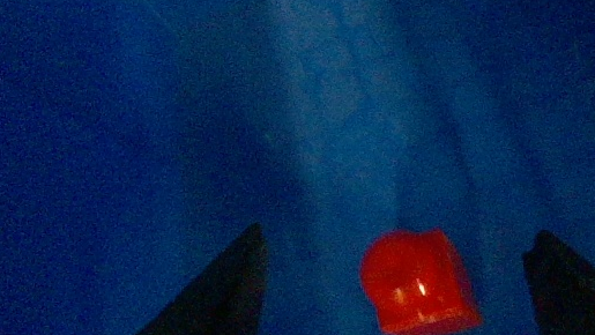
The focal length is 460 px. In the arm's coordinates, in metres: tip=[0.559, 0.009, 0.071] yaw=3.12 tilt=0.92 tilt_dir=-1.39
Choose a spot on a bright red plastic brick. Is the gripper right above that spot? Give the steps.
Bright red plastic brick: at (417, 283)
Spot straight below the gripper: (428, 268)
Offset right in the image: about -0.003 m
Offset up in the image: about -0.005 m
Image right, in the arm's axes = (cos(yaw), sin(yaw)) = (cos(3.12), sin(3.12)) = (-1.000, 0.022)
Image up, in the arm's axes = (-sin(yaw), cos(yaw)) = (-0.022, -1.000)
Move = offset right * image right + offset up * image up = -0.003 * (-1.000, 0.022) + (-0.005) * (-0.022, -1.000) = (0.003, 0.005) m
Target = tip + move = (0.559, 0.009) + (0.003, 0.005) = (0.562, 0.014) m
Length of the move = sqrt(0.003^2 + 0.005^2) = 0.006 m
Lined up (within 0.02 m)? 0.006 < 0.02, so yes
